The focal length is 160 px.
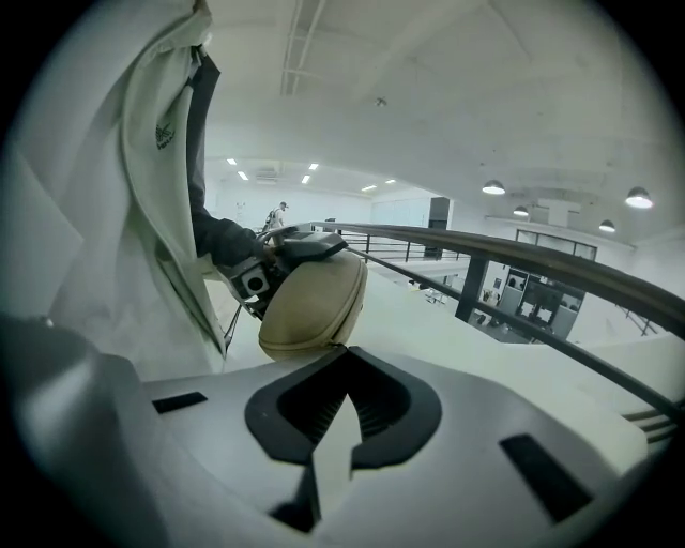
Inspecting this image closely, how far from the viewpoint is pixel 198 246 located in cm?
17.7

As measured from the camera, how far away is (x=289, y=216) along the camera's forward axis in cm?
530.1

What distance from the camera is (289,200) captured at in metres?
5.241

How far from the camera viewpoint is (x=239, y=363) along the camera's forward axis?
23.1 centimetres

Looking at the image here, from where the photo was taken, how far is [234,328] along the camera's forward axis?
314 mm

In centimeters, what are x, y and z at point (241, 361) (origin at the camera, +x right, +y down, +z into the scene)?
(-18.3, 16.1, 23.6)

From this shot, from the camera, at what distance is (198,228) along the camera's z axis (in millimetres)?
172

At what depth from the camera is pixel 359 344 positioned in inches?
11.94

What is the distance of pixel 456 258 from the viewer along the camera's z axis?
4134mm

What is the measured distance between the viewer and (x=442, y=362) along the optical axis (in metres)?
0.249
